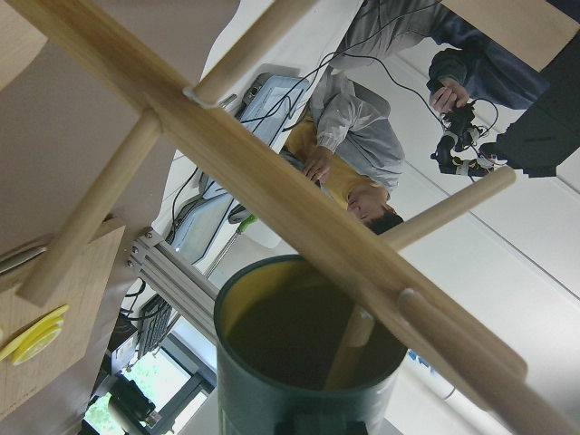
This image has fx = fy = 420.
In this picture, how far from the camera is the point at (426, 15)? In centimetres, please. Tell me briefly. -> From where the picture was taken, the point at (426, 15) is about 114.7 cm away.
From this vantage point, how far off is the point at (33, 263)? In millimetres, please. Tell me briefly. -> From the lens, the point at (33, 263) is about 394 mm away.
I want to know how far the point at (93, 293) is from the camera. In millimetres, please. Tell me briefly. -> The range from the camera to the point at (93, 293) is 527 mm.
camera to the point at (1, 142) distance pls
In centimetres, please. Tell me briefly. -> The camera is separated from the point at (1, 142) by 27.6 cm.
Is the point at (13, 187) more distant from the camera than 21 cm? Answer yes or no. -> yes
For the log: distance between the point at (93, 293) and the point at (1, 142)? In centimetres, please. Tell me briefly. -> Measured in 3D, the distance from the point at (93, 293) to the point at (1, 142) is 29.4 cm.
